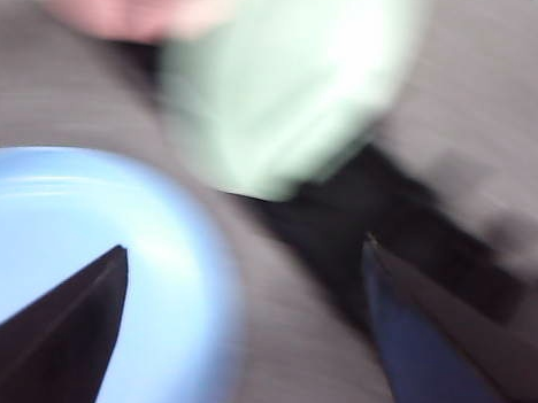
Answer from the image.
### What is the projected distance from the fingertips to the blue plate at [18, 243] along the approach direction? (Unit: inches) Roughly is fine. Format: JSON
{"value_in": 6}

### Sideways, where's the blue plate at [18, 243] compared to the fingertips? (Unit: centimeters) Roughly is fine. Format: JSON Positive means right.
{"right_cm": -13}

